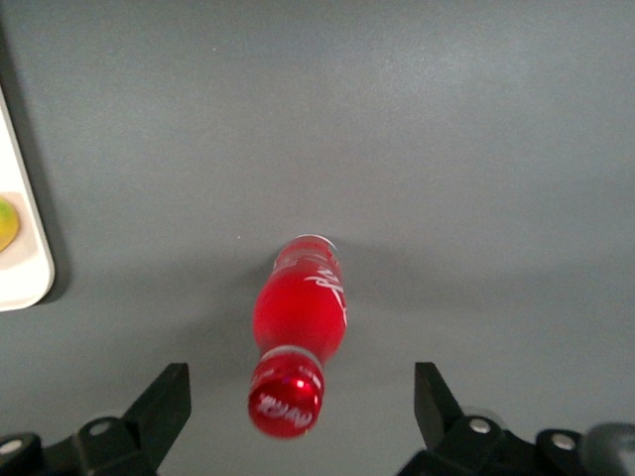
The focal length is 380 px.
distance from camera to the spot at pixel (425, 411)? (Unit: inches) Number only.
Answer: 4.7
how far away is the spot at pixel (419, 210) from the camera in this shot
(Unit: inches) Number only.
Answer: 11.7
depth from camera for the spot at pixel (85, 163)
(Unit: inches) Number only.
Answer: 11.4
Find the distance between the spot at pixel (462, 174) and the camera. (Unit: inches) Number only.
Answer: 11.5
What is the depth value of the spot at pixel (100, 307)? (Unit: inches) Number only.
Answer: 12.3
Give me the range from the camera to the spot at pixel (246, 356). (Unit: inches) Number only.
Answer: 12.6
